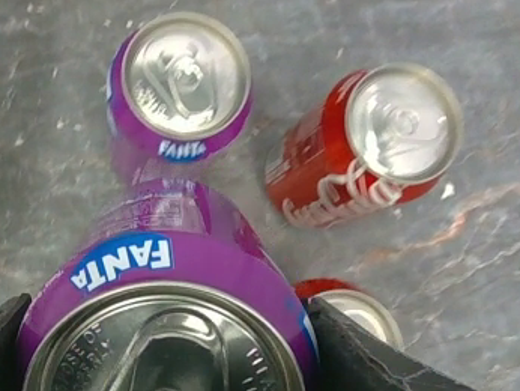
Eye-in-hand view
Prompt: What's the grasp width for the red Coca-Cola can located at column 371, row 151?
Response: approximately 5.8 centimeters

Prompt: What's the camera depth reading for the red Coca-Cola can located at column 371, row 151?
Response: approximately 25.1 centimeters

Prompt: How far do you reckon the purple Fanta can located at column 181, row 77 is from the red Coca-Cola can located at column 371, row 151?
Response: approximately 8.7 centimeters

